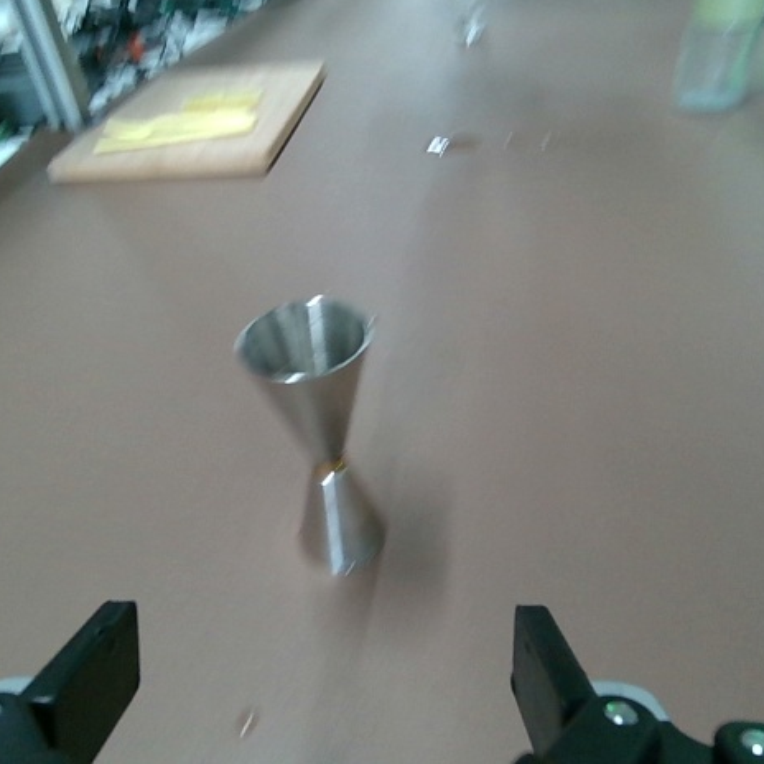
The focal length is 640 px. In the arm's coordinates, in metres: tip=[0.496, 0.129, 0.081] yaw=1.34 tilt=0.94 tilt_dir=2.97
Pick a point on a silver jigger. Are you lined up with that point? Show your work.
Silver jigger: at (303, 351)
Spot straight below the gripper: (367, 745)
Error right in the picture ≈ -0.013 m
Error up in the picture ≈ 0.105 m
Picture right, in the arm's axes = (cos(yaw), sin(yaw)) = (cos(1.34), sin(1.34)) = (0.229, 0.973)
Picture up, in the arm's axes = (-sin(yaw), cos(yaw)) = (-0.973, 0.229)
Move = error right × picture right + error up × picture up = -0.013 × (0.229, 0.973) + 0.105 × (-0.973, 0.229) = (-0.105, 0.011) m
New position = tip + move = (0.496, 0.129) + (-0.105, 0.011) = (0.391, 0.140) m
Length of the move = √((-0.105)² + 0.011²) = 0.106 m
Lined up (within 0.02 m)? 0.106 ≥ 0.02, so no
